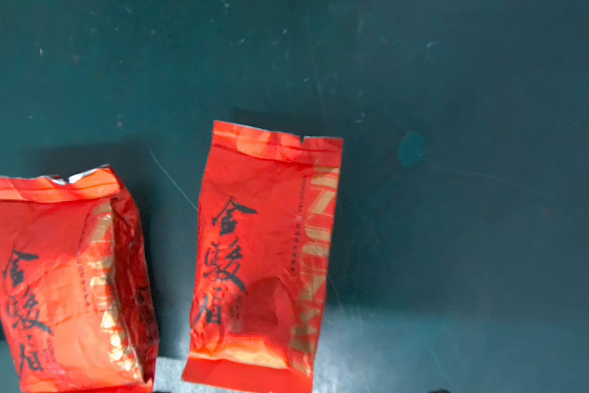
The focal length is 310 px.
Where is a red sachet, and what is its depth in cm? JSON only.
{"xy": [269, 192], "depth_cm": 11.8}
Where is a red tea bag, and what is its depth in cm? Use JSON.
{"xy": [69, 269], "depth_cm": 12.2}
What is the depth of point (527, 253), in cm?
14.3
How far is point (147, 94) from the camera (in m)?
0.14
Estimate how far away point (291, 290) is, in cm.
12.0
